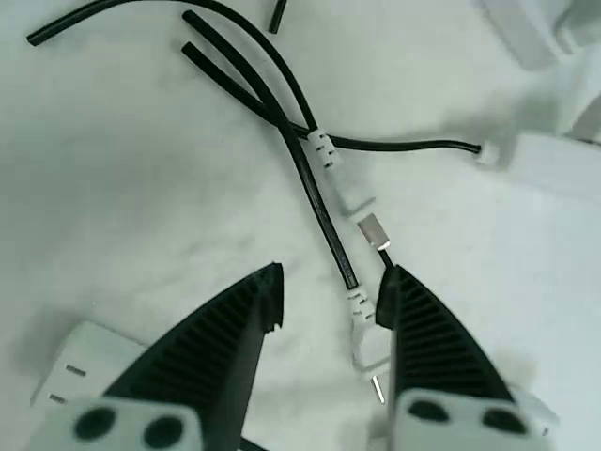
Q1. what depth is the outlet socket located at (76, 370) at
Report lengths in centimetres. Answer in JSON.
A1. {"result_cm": 16.4}

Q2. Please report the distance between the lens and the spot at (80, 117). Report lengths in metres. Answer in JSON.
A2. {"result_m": 0.157}

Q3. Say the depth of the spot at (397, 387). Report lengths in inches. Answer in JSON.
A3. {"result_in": 3.3}

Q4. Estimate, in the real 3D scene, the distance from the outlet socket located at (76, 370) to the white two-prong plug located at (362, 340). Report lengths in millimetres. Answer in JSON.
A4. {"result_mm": 118}

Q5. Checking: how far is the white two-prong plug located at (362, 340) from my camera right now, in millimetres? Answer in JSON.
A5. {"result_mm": 192}

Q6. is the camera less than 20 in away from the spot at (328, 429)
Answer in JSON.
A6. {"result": true}

